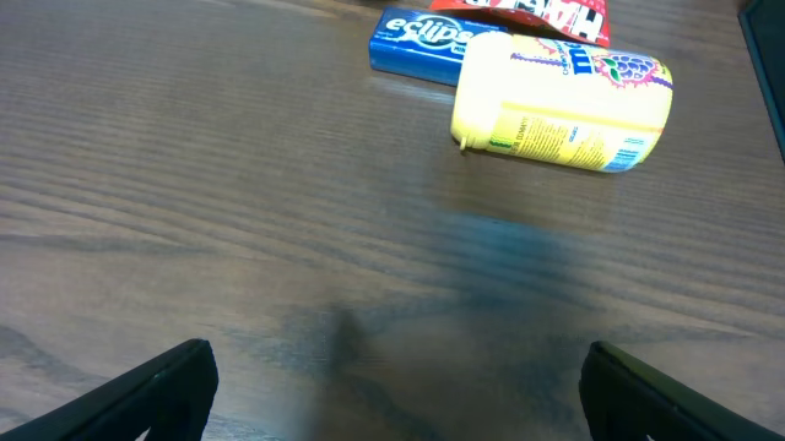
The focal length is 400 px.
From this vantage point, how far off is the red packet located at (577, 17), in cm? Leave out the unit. 24.6
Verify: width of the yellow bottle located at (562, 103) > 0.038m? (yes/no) yes
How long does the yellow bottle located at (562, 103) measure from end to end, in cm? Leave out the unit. 9.2
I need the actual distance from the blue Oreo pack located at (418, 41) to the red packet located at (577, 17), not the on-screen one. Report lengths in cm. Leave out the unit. 10.3
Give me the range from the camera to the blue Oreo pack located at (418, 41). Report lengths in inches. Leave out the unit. 9.1
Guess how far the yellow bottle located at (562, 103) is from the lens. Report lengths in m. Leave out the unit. 0.174
